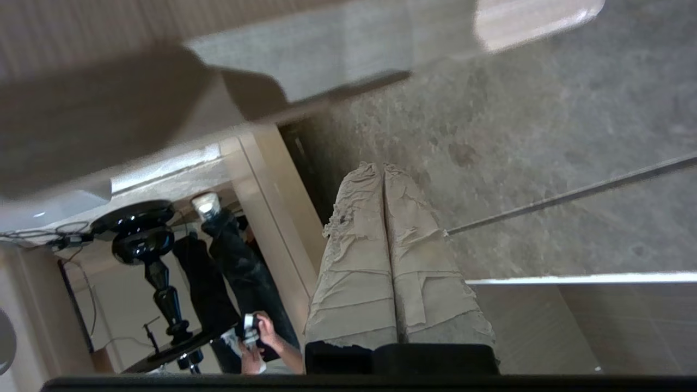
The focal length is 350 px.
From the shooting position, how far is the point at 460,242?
39.6cm

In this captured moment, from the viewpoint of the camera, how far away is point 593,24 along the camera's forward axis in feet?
0.61
